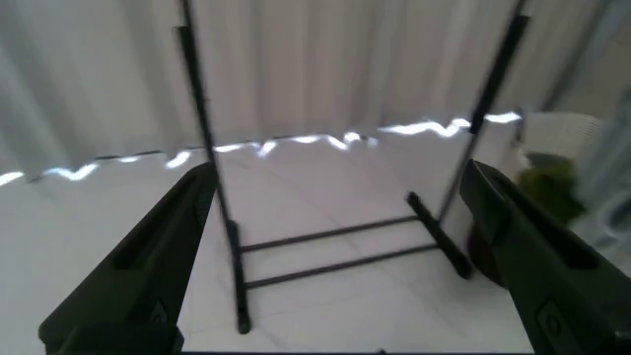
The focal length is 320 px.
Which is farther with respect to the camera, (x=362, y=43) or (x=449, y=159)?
(x=449, y=159)

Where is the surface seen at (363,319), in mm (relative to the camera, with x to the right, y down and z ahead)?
(143, 413, 932)

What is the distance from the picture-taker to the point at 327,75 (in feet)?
4.721

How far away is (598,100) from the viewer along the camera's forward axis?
56.44 inches

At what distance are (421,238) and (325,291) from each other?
0.424 meters

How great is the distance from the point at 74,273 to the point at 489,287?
1.328 m

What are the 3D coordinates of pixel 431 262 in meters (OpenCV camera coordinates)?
(0.403, 0.293, 1.099)

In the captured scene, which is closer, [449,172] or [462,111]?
[449,172]

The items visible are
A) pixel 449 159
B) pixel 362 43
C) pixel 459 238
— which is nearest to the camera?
pixel 459 238

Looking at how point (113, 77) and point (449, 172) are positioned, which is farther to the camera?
point (449, 172)

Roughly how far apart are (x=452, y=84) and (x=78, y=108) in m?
1.677

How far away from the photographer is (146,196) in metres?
1.267

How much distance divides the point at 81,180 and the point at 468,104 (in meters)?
1.889

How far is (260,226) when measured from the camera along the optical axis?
118.5cm

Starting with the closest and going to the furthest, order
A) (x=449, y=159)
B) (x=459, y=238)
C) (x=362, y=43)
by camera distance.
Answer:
1. (x=459, y=238)
2. (x=362, y=43)
3. (x=449, y=159)

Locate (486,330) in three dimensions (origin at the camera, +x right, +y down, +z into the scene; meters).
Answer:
(0.499, 0.444, 0.918)

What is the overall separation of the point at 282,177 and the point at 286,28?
2.008ft

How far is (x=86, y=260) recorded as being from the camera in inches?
40.51

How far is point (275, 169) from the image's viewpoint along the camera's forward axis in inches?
56.78

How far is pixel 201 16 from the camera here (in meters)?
1.151

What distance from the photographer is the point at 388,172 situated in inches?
57.93

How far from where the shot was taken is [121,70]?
1.186 metres

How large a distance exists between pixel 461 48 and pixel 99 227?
66.83 inches
